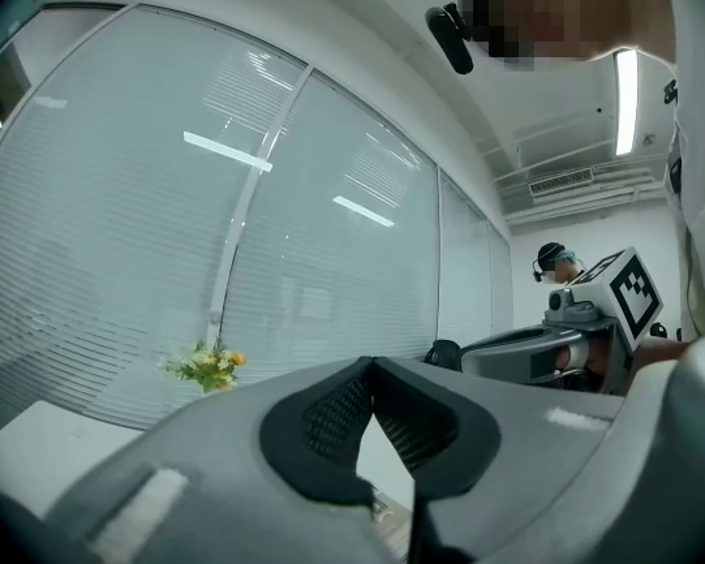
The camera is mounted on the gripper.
Which of the point at <236, 293> or the point at <491, 186> is the shorter distance from the camera? Answer in JSON.
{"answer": "point at <236, 293>"}

How far from the camera would you say the point at <254, 134> is in centimetres? Answer in JSON.
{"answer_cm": 56.0}

Range to the point at <365, 153> in centimetres? Answer in JSON.
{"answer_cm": 85.4}

What distance separates the point at <407, 158> from the camera in centimetres? Answer in JSON.
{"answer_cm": 105.6}

In three-dimensional space, how far apart are the point at <254, 134> and the point at <472, 241> in centimetres? Answer in JSON.
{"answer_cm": 172.3}

From the camera, how far is the point at <334, 149> in centimetres? Answer in JSON.
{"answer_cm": 75.3}

what depth is the point at <472, 241> at
In centimetres, please. Answer in JSON.
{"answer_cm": 152.8}

